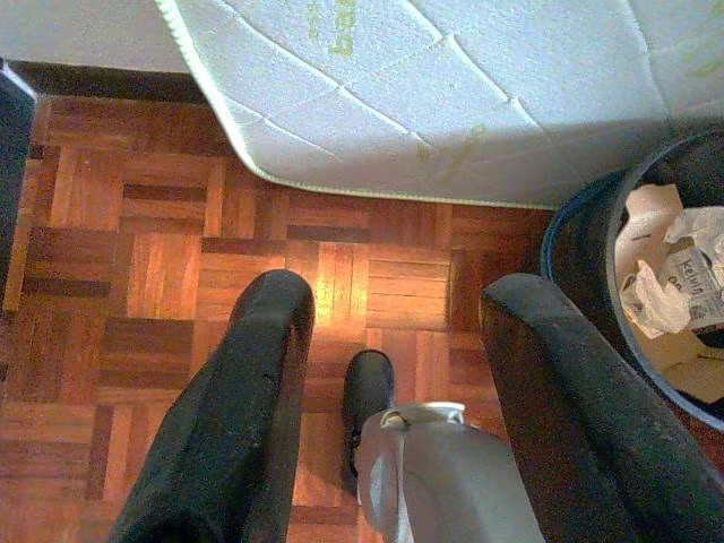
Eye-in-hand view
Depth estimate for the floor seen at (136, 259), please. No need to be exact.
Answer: It's 0.67 metres away.
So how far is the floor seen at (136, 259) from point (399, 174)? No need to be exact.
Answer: 0.40 metres or so.
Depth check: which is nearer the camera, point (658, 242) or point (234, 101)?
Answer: Closer: point (234, 101)
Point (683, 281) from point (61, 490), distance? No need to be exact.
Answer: About 0.87 metres.
